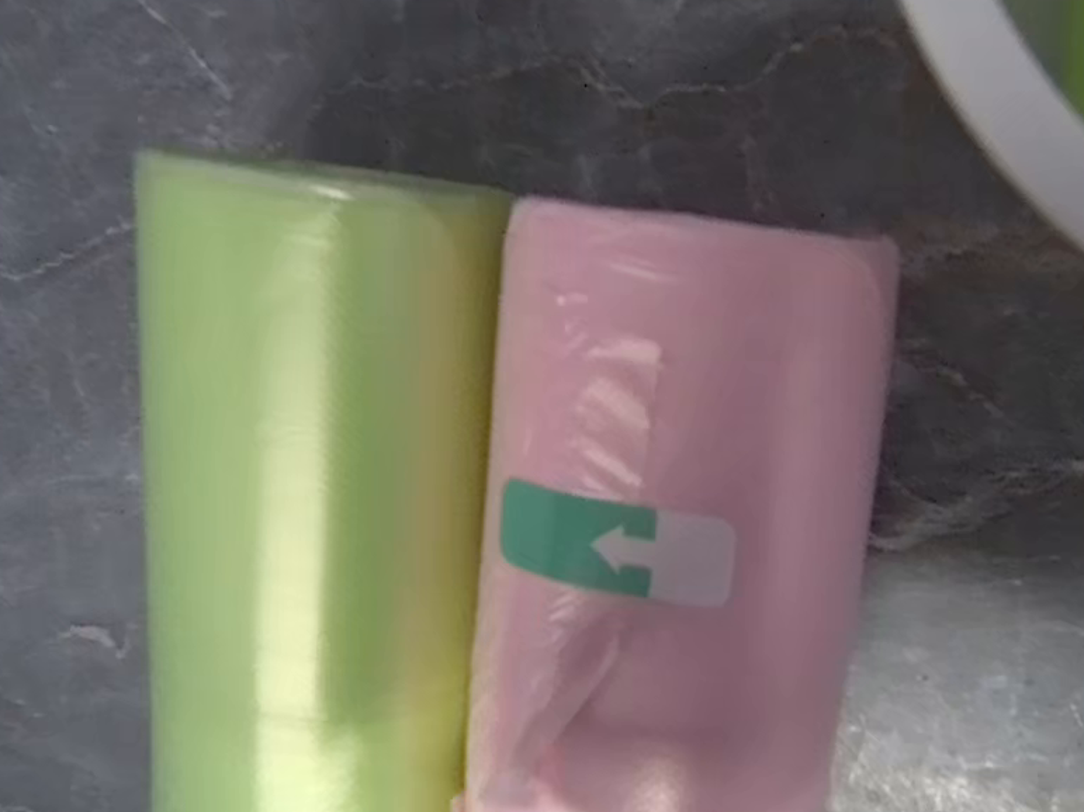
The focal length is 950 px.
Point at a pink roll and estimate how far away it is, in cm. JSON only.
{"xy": [692, 340], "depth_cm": 10.6}
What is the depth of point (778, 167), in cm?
13.8
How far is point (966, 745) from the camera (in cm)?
14.9
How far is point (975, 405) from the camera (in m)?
0.139
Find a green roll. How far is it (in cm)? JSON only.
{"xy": [317, 277], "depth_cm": 11.0}
